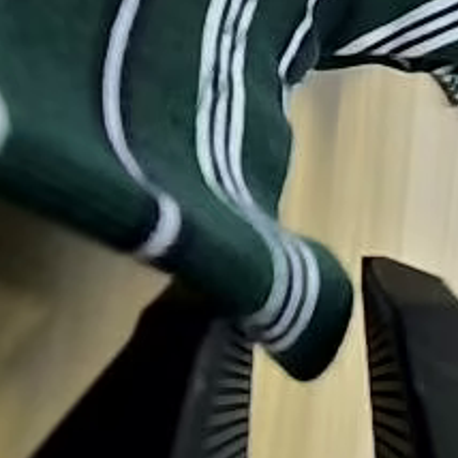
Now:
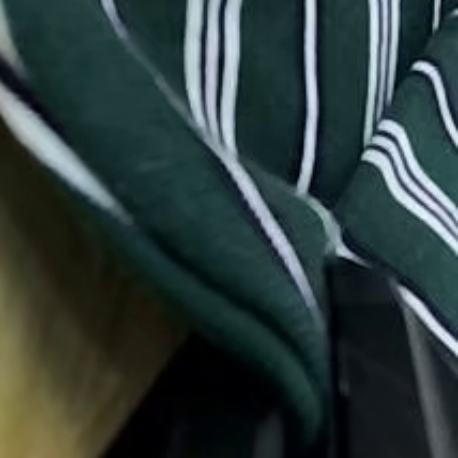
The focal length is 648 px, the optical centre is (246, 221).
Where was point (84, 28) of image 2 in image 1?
moved
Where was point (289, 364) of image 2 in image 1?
moved
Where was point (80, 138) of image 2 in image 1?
moved
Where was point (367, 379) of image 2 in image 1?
on the gripper
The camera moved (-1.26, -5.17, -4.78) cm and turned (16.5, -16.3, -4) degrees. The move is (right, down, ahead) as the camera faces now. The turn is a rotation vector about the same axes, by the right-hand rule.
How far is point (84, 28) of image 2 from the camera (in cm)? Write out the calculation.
Same point in image 1: it moved, so can't triangulate
Depth ≈ 7.4 cm
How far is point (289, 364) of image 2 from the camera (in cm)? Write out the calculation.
Same point in image 1: it moved, so can't triangulate
Depth ≈ 7.0 cm
